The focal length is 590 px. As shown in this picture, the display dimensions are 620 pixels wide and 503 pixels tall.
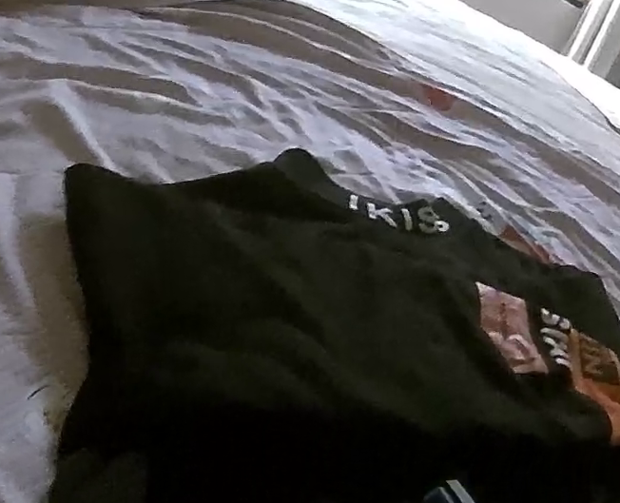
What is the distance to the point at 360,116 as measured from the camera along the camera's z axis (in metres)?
0.543

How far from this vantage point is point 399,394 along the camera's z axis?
0.249 m

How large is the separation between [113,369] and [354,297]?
13.5 centimetres

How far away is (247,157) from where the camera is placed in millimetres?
398

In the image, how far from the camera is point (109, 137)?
35.9cm

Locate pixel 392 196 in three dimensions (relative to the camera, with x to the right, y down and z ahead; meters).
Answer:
(0.063, -0.042, 0.445)

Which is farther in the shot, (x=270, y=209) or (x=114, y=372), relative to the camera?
(x=270, y=209)

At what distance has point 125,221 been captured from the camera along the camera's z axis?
0.272m

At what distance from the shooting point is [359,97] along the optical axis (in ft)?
1.865

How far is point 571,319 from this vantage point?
1.296 feet

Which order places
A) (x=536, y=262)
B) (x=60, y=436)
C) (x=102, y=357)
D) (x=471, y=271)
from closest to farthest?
(x=60, y=436)
(x=102, y=357)
(x=471, y=271)
(x=536, y=262)

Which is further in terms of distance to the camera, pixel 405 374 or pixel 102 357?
pixel 405 374

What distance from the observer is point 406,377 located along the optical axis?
10.30 inches

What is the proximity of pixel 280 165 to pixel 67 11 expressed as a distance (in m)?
0.289

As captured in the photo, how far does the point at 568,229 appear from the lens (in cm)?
54.1

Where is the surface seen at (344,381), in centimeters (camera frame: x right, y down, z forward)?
(1.5, 5.3, 23.8)

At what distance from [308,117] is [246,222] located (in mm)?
200

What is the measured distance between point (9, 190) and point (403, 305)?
220 millimetres

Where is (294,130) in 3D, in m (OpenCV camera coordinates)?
(-0.010, -0.096, 0.460)

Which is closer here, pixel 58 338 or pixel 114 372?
pixel 114 372

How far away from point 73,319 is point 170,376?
6.3cm

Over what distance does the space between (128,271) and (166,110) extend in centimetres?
19.4

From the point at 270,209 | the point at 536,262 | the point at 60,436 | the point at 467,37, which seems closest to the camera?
the point at 60,436
